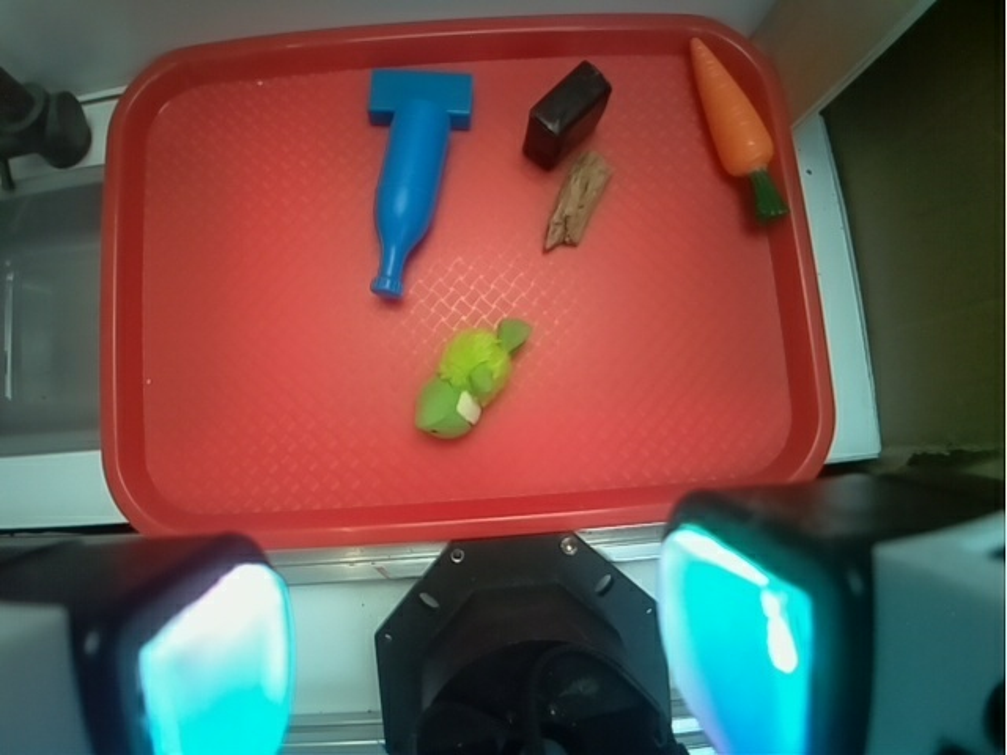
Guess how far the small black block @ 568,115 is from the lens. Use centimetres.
26.5 centimetres

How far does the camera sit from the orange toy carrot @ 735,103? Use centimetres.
29.0 centimetres

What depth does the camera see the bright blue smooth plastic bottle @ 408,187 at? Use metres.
0.279 metres

